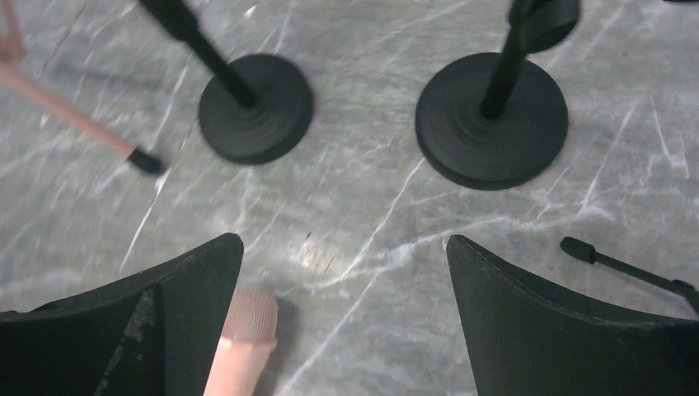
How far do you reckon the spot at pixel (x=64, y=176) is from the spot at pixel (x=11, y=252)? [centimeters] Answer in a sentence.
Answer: As the crow flies, the spot at pixel (x=64, y=176) to the spot at pixel (x=11, y=252) is 8.6 centimeters.
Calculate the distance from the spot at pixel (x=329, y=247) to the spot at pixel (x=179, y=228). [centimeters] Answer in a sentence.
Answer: From the spot at pixel (x=329, y=247) to the spot at pixel (x=179, y=228) it is 14.0 centimeters.
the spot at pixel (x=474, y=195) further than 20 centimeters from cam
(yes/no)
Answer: yes
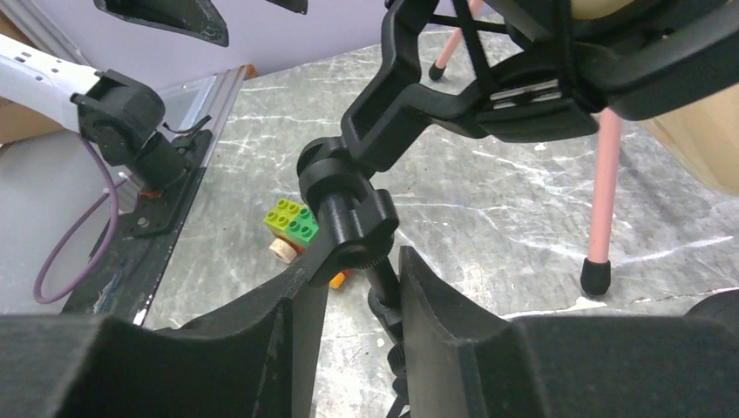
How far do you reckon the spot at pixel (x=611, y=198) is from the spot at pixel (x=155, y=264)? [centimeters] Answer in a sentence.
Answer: As the crow flies, the spot at pixel (x=611, y=198) to the spot at pixel (x=155, y=264) is 46.7 centimeters.
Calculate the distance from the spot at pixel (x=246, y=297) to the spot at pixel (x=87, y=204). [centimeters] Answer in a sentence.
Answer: From the spot at pixel (x=246, y=297) to the spot at pixel (x=87, y=204) it is 62.0 centimeters.
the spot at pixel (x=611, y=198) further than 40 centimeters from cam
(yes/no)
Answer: no
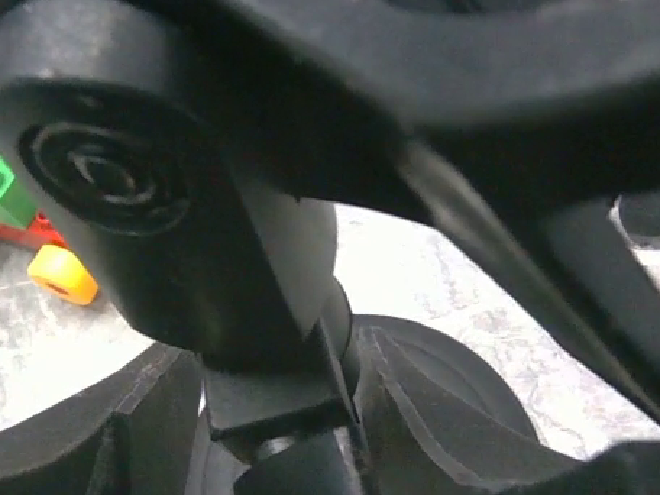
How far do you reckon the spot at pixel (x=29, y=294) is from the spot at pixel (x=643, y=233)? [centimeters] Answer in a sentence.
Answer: As the crow flies, the spot at pixel (x=29, y=294) to the spot at pixel (x=643, y=233) is 24.2 centimeters.
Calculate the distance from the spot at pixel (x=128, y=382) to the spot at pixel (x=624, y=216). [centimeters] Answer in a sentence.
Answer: From the spot at pixel (x=128, y=382) to the spot at pixel (x=624, y=216) it is 18.9 centimeters.
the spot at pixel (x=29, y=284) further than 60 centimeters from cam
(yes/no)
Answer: no
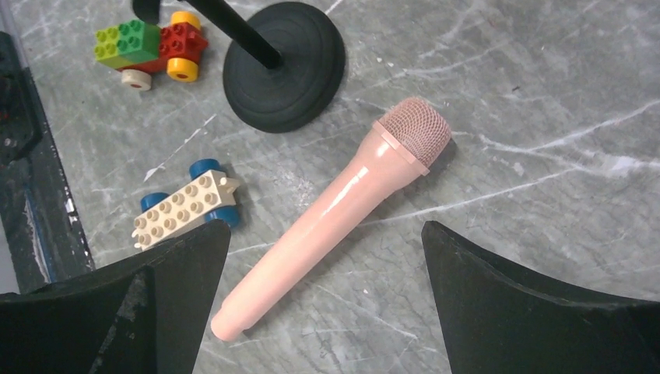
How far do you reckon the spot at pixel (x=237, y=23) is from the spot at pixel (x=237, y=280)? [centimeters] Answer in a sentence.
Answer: As the crow flies, the spot at pixel (x=237, y=23) to the spot at pixel (x=237, y=280) is 20.4 centimeters.
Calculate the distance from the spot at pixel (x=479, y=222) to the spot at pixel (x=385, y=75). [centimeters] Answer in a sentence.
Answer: From the spot at pixel (x=479, y=222) to the spot at pixel (x=385, y=75) it is 13.1 centimeters.
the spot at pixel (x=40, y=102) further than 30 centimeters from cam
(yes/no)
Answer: yes
